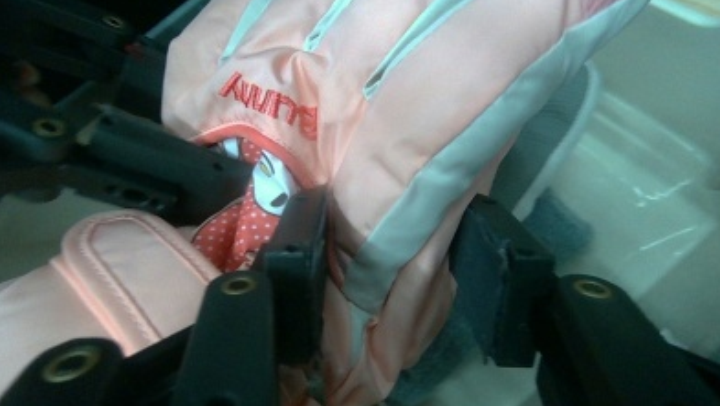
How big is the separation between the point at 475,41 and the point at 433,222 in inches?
1.50

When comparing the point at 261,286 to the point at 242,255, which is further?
the point at 242,255

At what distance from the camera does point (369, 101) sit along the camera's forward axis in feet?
0.294

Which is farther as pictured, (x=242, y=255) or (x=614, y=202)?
(x=614, y=202)

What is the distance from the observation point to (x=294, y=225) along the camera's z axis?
0.080 m

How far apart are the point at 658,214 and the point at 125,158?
0.633 feet

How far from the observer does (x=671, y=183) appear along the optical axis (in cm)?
16.9

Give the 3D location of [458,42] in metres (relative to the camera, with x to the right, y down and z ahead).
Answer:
(0.022, -0.035, 0.087)

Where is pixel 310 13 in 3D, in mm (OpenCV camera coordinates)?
(-13, -51, 106)

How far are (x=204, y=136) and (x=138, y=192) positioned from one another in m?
0.027

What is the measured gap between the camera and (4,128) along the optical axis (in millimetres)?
81

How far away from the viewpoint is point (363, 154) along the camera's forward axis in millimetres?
88

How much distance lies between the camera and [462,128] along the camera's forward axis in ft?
0.255

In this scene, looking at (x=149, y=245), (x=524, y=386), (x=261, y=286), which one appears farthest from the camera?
(x=524, y=386)

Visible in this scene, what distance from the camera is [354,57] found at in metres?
0.093

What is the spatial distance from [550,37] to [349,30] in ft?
0.145

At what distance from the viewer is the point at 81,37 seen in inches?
4.81

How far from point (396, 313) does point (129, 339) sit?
0.185ft

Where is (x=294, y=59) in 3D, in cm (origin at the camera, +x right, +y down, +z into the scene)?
(-1.7, -3.6, 9.9)

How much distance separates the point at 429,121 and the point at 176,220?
0.062m

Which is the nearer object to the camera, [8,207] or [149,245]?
[149,245]

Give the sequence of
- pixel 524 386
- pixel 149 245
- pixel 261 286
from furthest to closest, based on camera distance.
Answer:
1. pixel 524 386
2. pixel 149 245
3. pixel 261 286

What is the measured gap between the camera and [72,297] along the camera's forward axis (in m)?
0.081
